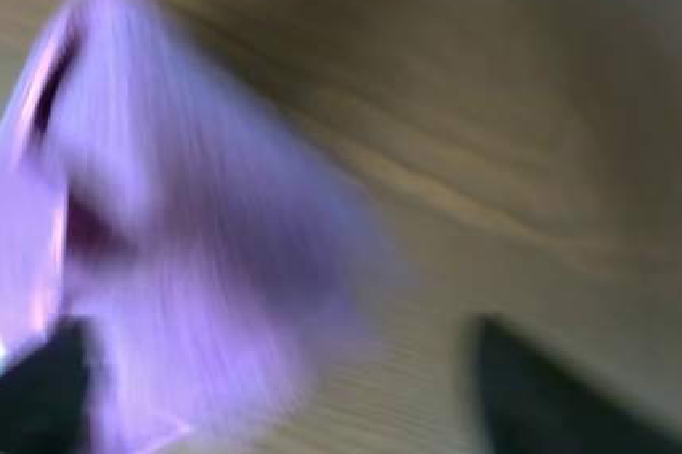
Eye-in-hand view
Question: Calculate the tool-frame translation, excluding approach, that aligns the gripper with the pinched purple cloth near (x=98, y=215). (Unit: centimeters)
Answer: 10 centimeters left; 8 centimeters down

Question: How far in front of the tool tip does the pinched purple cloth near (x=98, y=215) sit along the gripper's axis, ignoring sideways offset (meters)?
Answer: 0.19 meters

